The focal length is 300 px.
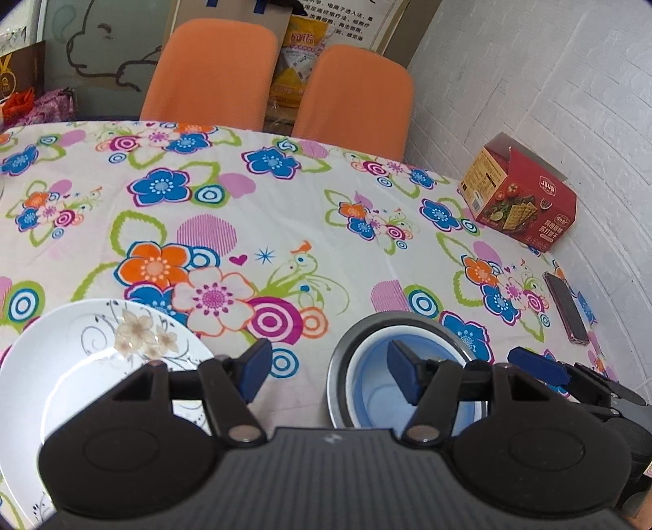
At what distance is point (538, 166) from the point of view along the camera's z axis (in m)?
0.454

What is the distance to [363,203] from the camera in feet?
1.359

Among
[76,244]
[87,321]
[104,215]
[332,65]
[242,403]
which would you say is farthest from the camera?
[332,65]

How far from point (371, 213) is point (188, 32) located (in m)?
0.760

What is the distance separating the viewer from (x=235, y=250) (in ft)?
0.935

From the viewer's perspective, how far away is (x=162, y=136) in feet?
1.202

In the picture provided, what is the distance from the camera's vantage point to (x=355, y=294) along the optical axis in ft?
0.988

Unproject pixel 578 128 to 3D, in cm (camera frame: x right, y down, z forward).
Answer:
(56.0, -33.0, 47.5)

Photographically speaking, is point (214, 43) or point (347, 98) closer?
point (214, 43)

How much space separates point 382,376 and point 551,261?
55.0 centimetres

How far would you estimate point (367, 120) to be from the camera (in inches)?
34.29

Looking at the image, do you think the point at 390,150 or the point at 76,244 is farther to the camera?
the point at 390,150

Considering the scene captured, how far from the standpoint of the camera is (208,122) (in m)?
0.731

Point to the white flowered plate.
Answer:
[82,367]

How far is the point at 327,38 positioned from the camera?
1.006 metres

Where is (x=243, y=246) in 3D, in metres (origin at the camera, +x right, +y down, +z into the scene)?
(-0.093, -0.024, 0.291)

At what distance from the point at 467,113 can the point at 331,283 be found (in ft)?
2.817

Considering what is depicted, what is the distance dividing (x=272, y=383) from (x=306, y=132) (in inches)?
31.40
